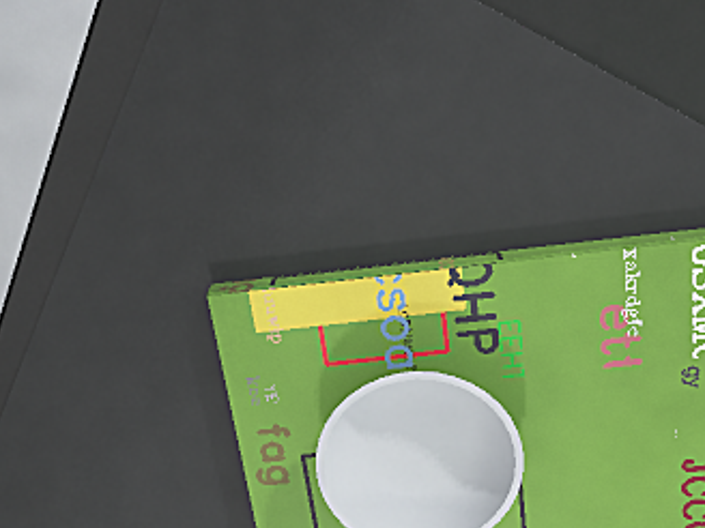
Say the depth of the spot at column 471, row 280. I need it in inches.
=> approximately 14.3 in
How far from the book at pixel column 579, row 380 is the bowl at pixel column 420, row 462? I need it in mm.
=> approximately 70 mm
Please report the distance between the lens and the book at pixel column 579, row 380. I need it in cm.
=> approximately 37.4 cm
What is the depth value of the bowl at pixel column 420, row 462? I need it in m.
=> approximately 0.384 m
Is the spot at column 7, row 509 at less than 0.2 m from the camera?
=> no
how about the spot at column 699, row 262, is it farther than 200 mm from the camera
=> yes
